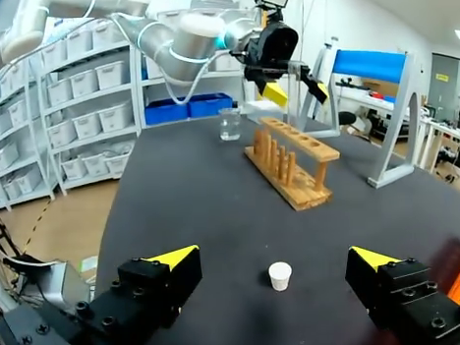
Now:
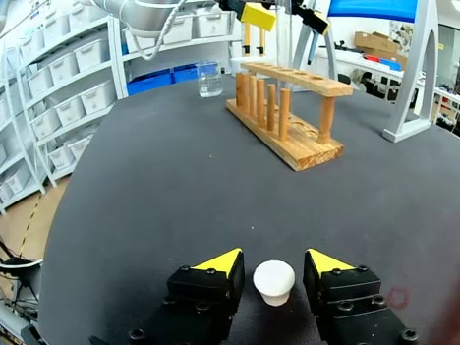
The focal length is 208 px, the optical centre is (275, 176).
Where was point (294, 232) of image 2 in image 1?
[292, 252]
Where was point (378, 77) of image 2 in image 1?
[383, 113]
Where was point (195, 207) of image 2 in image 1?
[226, 233]
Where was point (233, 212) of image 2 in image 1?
[252, 238]
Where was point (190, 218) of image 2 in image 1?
[223, 240]
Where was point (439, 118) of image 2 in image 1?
[441, 151]
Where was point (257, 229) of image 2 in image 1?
[268, 249]
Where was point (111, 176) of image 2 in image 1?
[153, 203]
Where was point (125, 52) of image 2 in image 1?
[144, 77]
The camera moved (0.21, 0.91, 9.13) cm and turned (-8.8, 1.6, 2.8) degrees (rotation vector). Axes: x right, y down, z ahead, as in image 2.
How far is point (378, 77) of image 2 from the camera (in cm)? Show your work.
Same point in image 1: (383, 113)
Lens distortion: too large to triangulate
Depth ≈ 281.6 cm
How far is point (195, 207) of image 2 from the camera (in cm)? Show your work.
Same point in image 1: (226, 233)
Lens distortion: too large to triangulate
Depth ≈ 17.1 cm
